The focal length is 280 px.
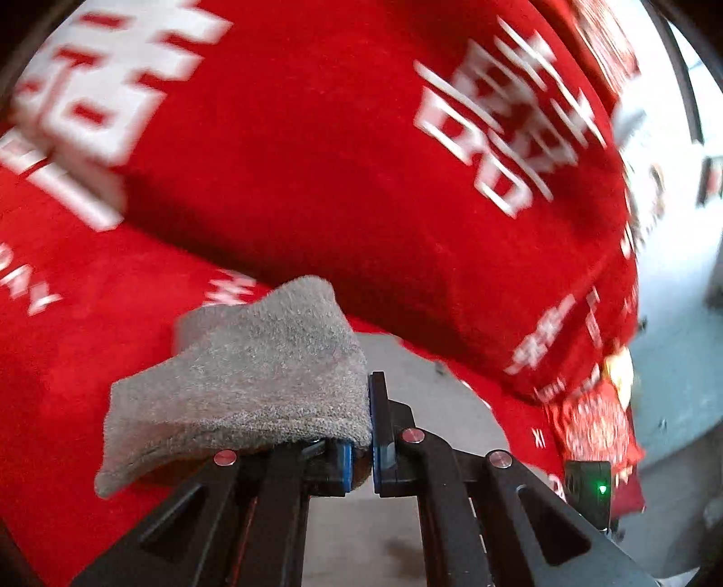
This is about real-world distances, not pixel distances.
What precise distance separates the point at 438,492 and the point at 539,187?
17.77 inches

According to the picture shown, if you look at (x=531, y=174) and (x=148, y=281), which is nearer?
(x=148, y=281)

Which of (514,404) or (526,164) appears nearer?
(526,164)

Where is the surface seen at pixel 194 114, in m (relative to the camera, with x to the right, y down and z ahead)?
(-0.186, -0.212, 0.211)

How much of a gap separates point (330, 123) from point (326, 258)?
16.7 centimetres

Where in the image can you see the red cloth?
(316,158)

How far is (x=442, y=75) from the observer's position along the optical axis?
24.5 centimetres

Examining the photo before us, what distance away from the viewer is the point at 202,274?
0.290 meters

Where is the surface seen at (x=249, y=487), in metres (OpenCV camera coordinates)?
(-0.030, 0.048, 0.059)

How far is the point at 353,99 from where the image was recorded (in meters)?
0.245

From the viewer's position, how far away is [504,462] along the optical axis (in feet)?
0.198

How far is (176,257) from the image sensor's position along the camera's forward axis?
0.280m

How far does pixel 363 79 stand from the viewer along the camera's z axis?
23.2 cm

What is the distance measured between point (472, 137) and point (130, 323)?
45.1cm

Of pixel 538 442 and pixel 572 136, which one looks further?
pixel 538 442

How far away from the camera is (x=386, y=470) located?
2.68 inches

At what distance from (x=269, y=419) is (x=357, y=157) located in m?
0.293

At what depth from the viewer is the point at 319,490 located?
65mm
